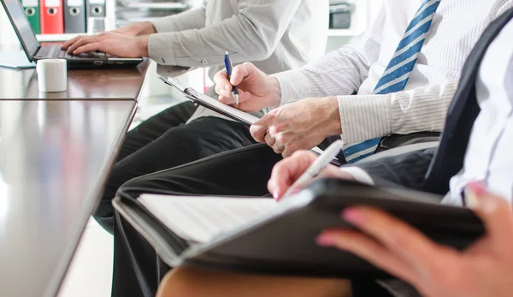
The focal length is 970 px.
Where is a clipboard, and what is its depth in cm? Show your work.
Position in the image: (210, 103)
Edge pixels: (159, 78), (253, 122)
Size in the image = sqrt((253 - 159)^2 + (122 - 78)^2) = 104 px
Real size: about 19.3 cm
Distance from the camera = focal length * real size / size in the image = 970 * 19.3 / 104 = 180.0 cm
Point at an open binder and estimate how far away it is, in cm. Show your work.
Position in the image: (298, 231)
Edge pixels: (147, 239), (478, 218)
Size in the image = sqrt((478 - 147)^2 + (239 - 218)^2) = 332 px
Real size: about 37.4 cm
Distance from the camera = focal length * real size / size in the image = 970 * 37.4 / 332 = 109.3 cm
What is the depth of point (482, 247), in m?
1.07
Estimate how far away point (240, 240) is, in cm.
108.8
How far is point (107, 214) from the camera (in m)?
2.07
